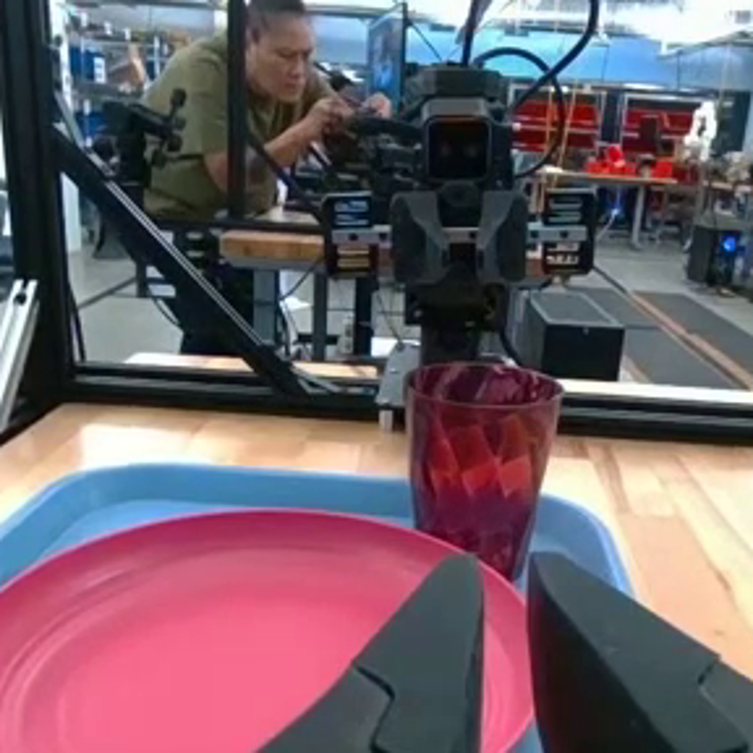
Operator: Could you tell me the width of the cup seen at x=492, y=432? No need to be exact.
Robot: Approximately 0.07m
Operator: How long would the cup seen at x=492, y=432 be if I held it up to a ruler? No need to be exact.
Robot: Approximately 0.11m
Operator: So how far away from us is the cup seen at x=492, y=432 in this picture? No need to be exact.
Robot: Approximately 0.44m
